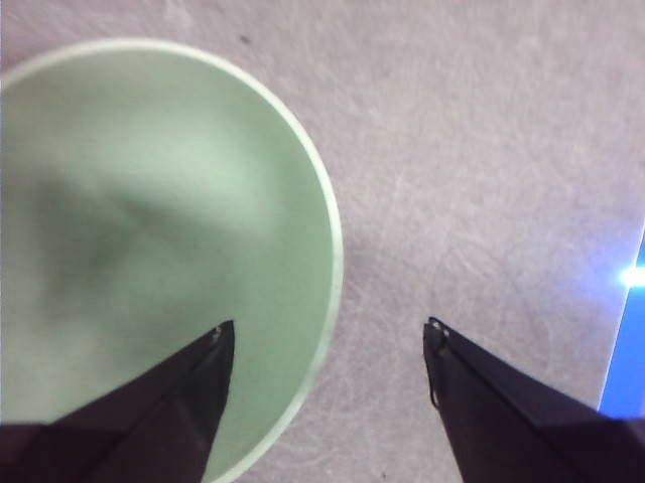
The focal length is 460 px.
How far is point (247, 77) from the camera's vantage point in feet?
0.572

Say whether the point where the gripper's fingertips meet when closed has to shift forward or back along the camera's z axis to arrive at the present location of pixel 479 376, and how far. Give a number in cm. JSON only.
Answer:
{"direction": "back", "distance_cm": 2.7}

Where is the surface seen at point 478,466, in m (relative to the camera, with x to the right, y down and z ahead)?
(0.032, 0.048, 0.099)

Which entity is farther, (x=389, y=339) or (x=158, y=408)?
(x=389, y=339)

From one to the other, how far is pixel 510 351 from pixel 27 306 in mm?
254

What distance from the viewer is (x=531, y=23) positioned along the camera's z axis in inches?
11.13

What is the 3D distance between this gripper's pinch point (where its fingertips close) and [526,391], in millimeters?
50

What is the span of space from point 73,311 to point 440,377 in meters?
0.191

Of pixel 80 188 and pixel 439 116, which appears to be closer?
pixel 80 188

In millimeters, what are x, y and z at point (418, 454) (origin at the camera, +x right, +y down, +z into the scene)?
(51, 122, 264)

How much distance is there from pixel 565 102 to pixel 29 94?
0.280 meters

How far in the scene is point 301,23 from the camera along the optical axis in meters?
0.279

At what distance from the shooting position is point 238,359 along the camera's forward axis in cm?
21.9

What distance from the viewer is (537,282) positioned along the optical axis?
0.272 m

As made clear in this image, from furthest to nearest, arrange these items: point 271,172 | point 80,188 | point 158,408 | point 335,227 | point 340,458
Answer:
point 340,458 → point 80,188 → point 271,172 → point 335,227 → point 158,408

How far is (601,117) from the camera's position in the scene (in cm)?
28.0

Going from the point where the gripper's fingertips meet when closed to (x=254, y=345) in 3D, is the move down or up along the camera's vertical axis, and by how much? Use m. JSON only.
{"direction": "down", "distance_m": 0.020}

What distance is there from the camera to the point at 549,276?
0.273 m

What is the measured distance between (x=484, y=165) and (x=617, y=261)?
0.097 meters

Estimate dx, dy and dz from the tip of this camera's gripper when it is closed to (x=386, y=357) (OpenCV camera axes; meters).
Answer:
(0.032, 0.038, 0.144)

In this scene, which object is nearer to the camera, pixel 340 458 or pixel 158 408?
pixel 158 408

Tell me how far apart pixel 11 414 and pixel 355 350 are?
166mm

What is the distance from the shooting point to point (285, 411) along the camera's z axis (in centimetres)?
16.4

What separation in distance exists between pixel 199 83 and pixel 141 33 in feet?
0.405

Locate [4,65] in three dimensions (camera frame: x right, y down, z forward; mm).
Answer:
(-195, -106, 273)

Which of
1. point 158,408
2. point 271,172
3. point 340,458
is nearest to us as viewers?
point 158,408

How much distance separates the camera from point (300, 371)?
176mm
